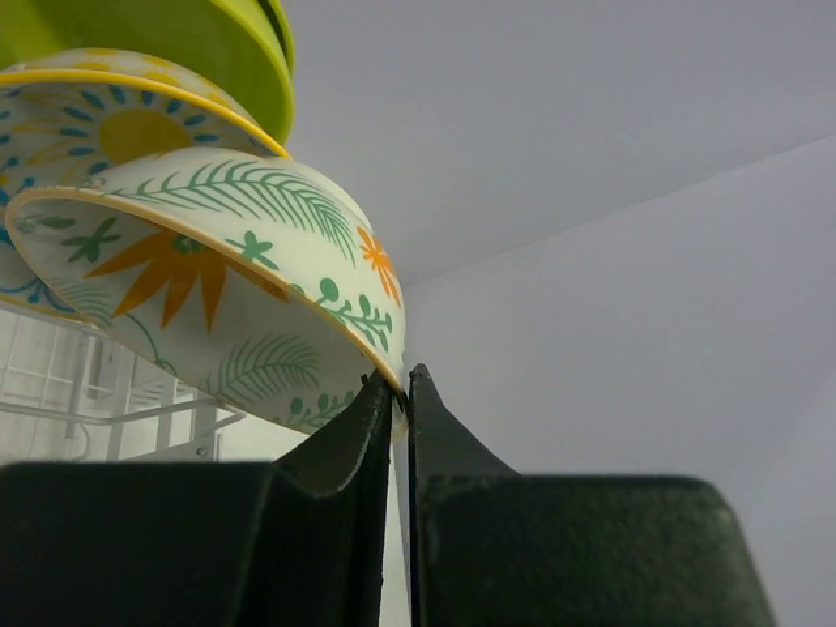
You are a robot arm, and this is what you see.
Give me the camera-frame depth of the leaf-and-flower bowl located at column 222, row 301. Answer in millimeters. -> 181 millimeters
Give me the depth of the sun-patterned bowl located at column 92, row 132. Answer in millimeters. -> 143 millimeters
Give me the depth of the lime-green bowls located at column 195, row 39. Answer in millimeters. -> 194 millimeters
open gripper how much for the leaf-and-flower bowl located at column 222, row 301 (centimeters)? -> 8.3 centimeters
